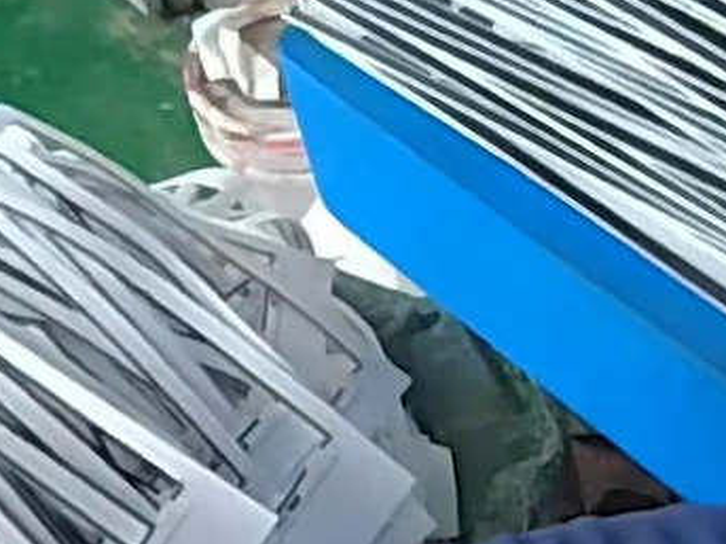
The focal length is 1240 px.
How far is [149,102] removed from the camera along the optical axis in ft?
7.021

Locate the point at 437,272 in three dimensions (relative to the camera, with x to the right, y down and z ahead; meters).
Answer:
(0.031, 0.000, 0.525)

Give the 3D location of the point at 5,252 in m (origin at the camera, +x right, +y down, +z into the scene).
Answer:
(-0.204, -0.013, 0.748)

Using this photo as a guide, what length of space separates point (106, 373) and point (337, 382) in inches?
5.64

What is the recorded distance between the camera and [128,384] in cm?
71.6

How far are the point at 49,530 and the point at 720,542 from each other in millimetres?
475

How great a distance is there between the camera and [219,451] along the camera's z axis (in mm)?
711

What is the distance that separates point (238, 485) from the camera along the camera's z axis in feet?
2.309

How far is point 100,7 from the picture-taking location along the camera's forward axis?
222.5cm

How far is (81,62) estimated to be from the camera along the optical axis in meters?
2.173

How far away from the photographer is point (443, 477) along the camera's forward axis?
0.851 metres

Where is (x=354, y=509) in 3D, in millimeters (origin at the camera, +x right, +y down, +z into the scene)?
(-3, 133, 726)

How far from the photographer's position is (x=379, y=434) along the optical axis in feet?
2.612

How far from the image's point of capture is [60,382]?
70.8 centimetres

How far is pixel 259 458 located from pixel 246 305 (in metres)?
0.109
